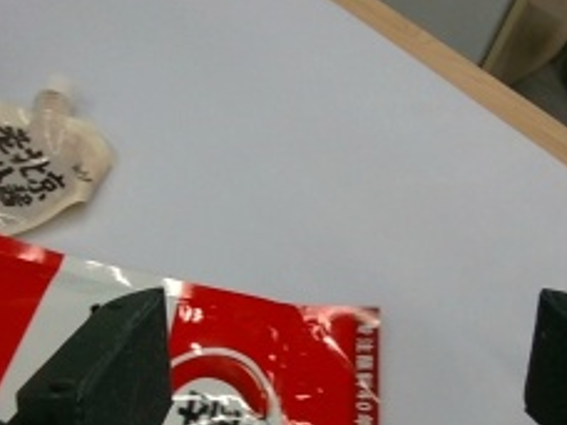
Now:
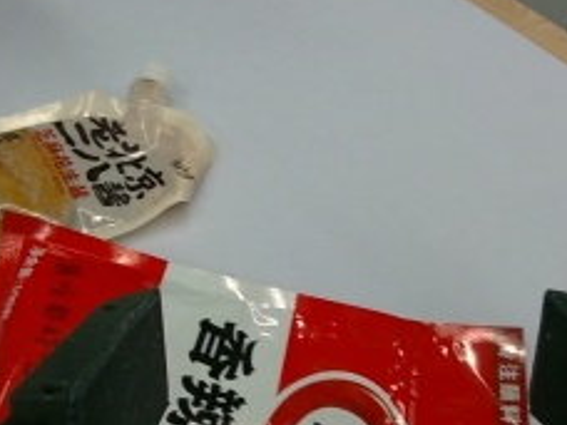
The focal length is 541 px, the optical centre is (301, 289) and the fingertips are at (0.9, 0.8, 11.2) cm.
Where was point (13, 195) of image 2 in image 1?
out of view
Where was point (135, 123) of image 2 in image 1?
[39, 131]
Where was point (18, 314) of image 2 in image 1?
out of view
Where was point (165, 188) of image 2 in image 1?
[65, 190]
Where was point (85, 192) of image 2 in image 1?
out of view
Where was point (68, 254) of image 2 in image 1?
out of view
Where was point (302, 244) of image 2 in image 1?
[190, 238]
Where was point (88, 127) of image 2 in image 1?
out of view
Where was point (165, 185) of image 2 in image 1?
[65, 187]
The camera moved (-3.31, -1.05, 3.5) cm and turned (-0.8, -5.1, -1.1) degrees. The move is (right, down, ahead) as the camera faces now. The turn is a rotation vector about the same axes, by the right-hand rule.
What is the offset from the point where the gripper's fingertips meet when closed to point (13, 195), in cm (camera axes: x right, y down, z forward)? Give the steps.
Match in image 1: out of view, so can't triangulate
Depth ≈ 22.9 cm
Right of the camera = (x − centre x) × depth ÷ focal length = (13 − 301) × 22.9 ÷ 541 = -12.2 cm
Down from the camera = (y − centre y) × depth ÷ focal length = (195 − 289) × 22.9 ÷ 541 = -4.0 cm
From the fingertips = (right, down, depth) − fingertips = (-12.2, -4.0, 22.9) − (0.9, 0.8, 11.2) = (-13.1, -4.8, 11.7) cm
Would the fingertips close on that exact spot? no
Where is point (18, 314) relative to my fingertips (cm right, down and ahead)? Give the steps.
Match in image 1: out of view, so can't triangulate
Depth ≈ 19.1 cm
Right of the camera = (x − centre x) × depth ÷ focal length = (18 − 301) × 19.1 ÷ 541 = -10.0 cm
Down from the camera = (y − centre y) × depth ÷ focal length = (314 − 289) × 19.1 ÷ 541 = 0.9 cm
From the fingertips = (right, down, depth) − fingertips = (-10.0, 0.9, 19.1) − (0.9, 0.8, 11.2) = (-10.9, 0.1, 7.9) cm
Would the fingertips close on that exact spot? no
